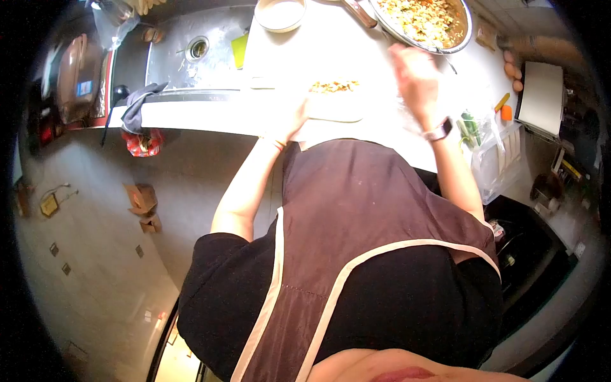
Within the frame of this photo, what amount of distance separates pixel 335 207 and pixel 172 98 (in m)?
0.544

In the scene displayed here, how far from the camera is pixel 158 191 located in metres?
1.300

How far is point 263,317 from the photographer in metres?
0.141

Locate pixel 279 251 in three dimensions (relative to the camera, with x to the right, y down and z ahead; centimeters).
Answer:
(-3.4, 6.4, 19.6)

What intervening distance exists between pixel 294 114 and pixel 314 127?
13.5cm

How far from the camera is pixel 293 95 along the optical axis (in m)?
0.360

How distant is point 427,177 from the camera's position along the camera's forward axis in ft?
1.630

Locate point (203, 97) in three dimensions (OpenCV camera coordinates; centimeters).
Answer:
(-29.1, -24.4, 42.2)

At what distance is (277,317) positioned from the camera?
144mm

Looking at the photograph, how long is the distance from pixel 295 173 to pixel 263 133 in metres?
0.102

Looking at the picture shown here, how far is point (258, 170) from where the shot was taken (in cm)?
36.1

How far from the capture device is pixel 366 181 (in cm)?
28.1

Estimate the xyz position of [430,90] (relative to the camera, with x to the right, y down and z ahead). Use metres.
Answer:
(0.187, -0.156, 0.239)

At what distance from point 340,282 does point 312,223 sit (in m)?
0.074

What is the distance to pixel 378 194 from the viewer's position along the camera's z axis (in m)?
0.260

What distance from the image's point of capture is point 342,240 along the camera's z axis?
0.202 metres

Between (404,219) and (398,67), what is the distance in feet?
0.801
